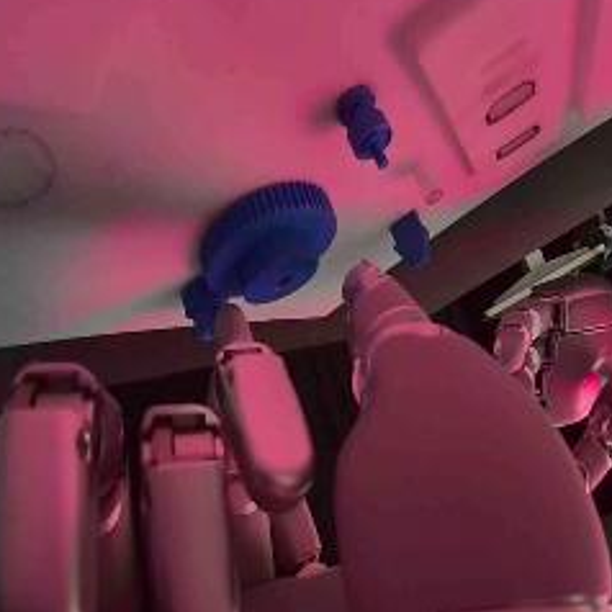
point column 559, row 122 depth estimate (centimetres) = 14
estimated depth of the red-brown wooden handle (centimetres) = not found
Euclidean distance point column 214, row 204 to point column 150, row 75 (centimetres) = 5
